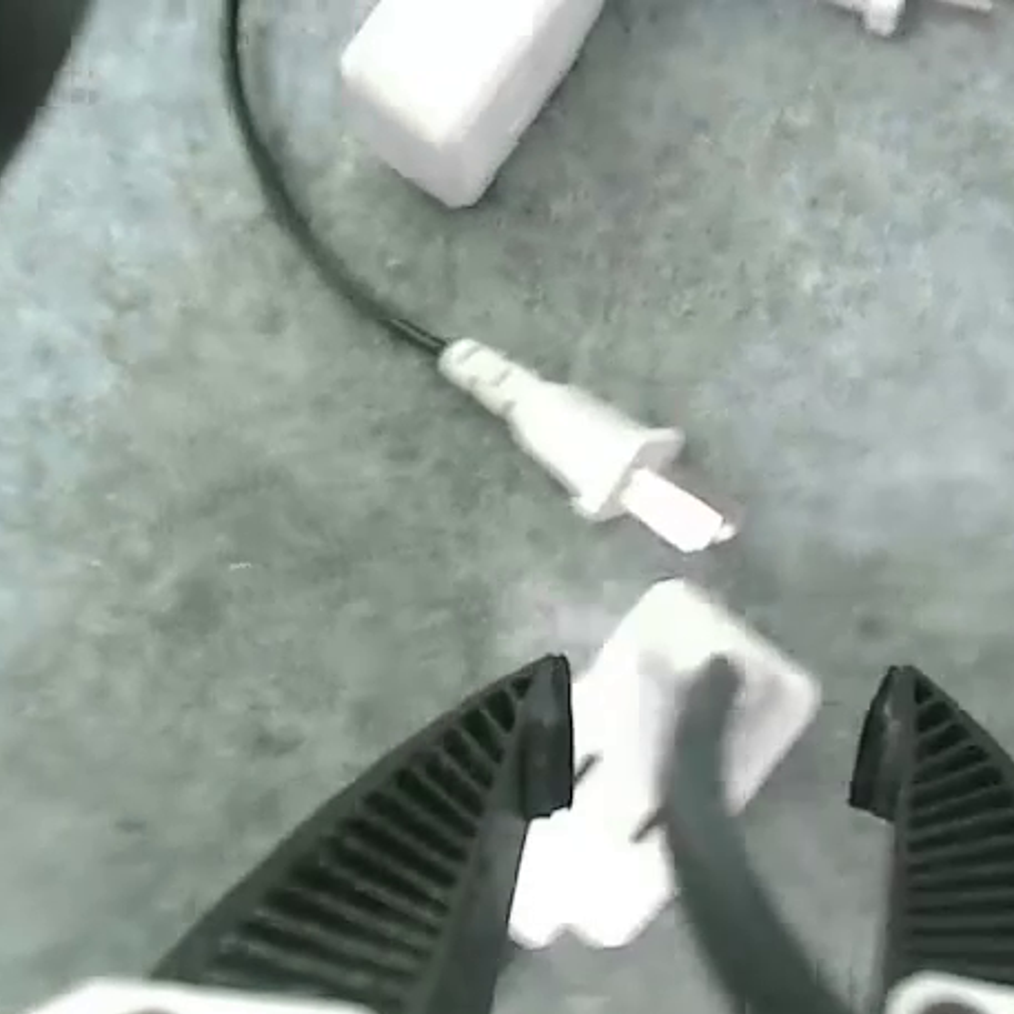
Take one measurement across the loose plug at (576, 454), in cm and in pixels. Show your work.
Physical span ≈ 1.6 cm
Edges: (563, 485), (601, 400)
Span in pixels = sqrt((601 - 563)^2 + (485 - 400)^2) = 93 px
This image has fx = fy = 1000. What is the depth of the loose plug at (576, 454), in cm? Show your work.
Depth = focal length * physical span / span in pixels = 1000 * 1.6 / 93 = 17.2 cm
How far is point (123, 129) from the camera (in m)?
0.196
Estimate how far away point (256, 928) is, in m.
0.084
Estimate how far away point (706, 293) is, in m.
0.178
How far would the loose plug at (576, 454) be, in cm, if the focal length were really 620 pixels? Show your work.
Depth = focal length * physical span / span in pixels = 620 * 1.6 / 93 = 10.7 cm
